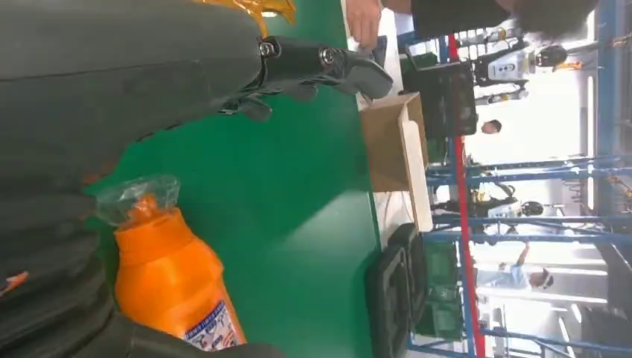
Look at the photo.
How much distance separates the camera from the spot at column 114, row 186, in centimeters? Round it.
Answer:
25 centimeters.
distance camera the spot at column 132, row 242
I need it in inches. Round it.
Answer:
Approximately 9 inches.
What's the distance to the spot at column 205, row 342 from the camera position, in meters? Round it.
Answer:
Roughly 0.25 meters.
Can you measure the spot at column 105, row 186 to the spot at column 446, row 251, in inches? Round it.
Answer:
About 111 inches apart.
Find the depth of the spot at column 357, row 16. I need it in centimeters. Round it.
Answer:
I'd say 80 centimeters.
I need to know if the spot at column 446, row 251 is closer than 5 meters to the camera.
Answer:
yes
